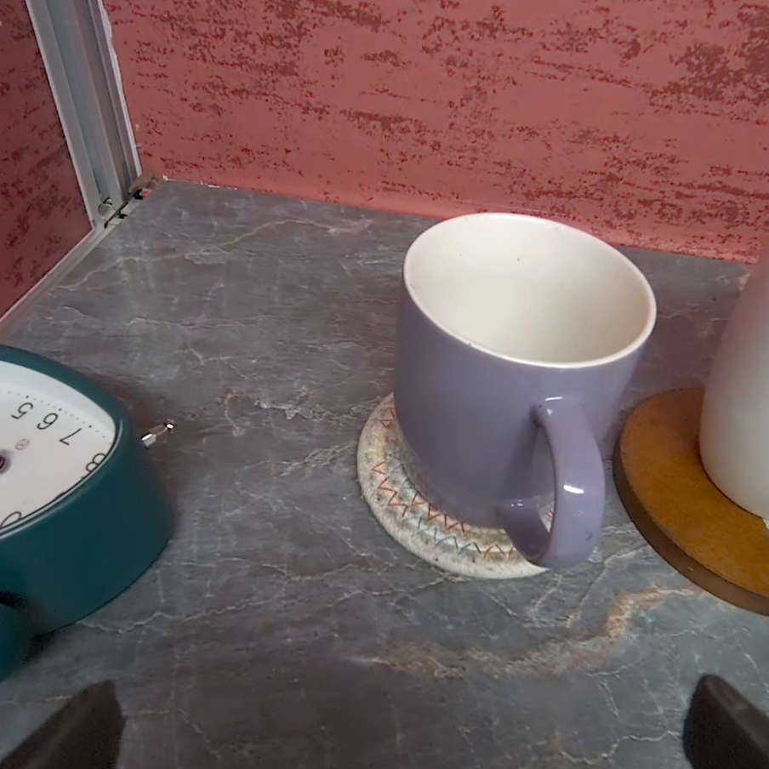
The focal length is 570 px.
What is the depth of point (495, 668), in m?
0.198
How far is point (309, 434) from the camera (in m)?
0.266
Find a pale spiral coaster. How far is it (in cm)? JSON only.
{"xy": [473, 552], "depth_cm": 22.1}
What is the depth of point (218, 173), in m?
0.462
